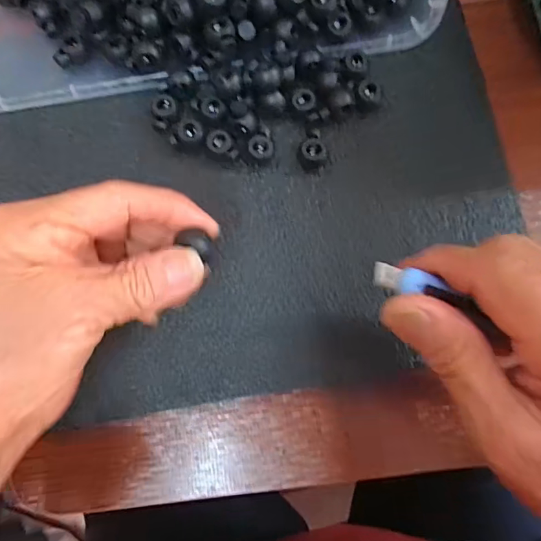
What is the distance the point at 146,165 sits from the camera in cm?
27.3

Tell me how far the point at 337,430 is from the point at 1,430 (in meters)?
0.168

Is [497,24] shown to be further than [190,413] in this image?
Yes

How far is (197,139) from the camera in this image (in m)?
0.262

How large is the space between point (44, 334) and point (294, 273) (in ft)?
0.474

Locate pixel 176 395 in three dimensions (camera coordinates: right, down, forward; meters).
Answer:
(-0.053, 0.070, 0.252)

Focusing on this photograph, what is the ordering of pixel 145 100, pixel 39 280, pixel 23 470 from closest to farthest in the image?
pixel 39 280 → pixel 23 470 → pixel 145 100

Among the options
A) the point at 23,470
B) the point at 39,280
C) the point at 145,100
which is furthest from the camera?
the point at 145,100

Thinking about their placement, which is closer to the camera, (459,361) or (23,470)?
(459,361)

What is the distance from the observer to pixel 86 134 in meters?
0.274

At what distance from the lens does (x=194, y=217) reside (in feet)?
0.624

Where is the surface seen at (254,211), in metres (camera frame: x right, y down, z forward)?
(-0.010, -0.036, 0.268)

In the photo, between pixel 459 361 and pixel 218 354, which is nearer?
pixel 459 361

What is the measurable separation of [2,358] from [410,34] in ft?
0.914

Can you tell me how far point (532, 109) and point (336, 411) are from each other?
22.4 cm

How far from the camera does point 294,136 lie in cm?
27.5

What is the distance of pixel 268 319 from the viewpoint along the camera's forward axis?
0.845 feet

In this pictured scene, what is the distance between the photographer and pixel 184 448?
252 mm

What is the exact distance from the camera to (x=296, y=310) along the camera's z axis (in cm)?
25.9

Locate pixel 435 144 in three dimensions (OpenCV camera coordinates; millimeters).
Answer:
(103, -78, 279)

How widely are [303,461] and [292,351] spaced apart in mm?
61

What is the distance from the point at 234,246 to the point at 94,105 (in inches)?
4.96

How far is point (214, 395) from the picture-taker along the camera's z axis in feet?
0.818
